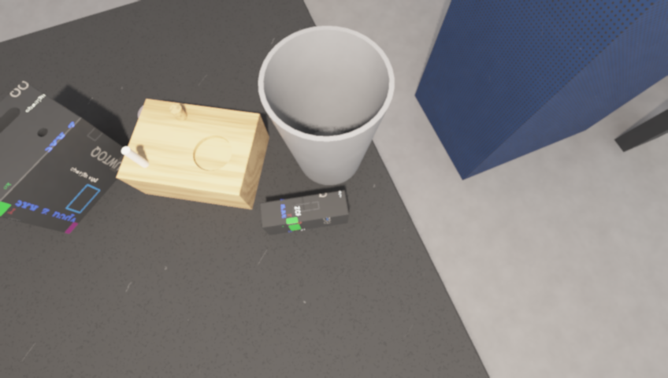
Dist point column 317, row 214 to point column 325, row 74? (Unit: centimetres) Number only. 10.8
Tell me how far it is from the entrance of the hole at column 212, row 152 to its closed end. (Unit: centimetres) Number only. 0.4
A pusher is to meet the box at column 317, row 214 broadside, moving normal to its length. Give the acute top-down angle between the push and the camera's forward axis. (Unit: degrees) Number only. 9
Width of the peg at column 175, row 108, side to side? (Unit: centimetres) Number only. 0.9
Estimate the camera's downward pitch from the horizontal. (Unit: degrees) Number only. 72
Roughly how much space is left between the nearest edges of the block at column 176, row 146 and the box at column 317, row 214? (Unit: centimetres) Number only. 1.4
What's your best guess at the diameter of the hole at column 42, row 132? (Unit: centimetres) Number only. 0.7
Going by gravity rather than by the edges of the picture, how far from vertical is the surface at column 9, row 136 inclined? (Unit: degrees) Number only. 90
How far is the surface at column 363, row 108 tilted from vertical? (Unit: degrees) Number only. 6
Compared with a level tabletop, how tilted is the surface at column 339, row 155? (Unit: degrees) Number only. 84
